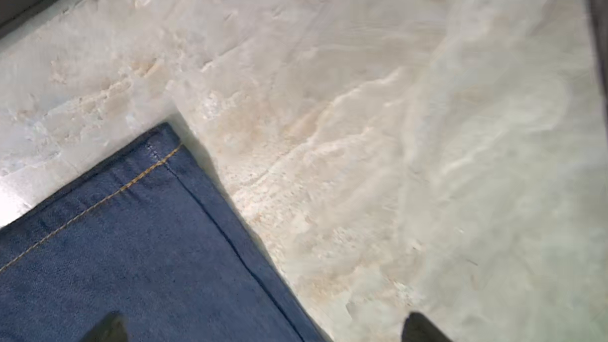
Suppose someone nudged the orange seam stitching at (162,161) closer to the gripper. In the camera's view, would it shift right or left?
A. left B. right
Answer: B. right
Would you need to add to the orange seam stitching's x-coordinate to reach the centre's x?
A. yes B. no
Answer: A. yes
